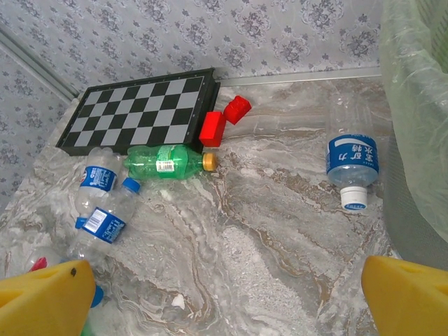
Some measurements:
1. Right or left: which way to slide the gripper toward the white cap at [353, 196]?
Right.
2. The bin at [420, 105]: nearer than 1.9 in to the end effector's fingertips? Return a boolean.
False
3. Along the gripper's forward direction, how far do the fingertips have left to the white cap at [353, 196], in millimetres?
~213 mm.
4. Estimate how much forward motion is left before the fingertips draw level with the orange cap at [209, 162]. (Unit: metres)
~0.342 m.
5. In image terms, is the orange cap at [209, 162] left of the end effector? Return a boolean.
True
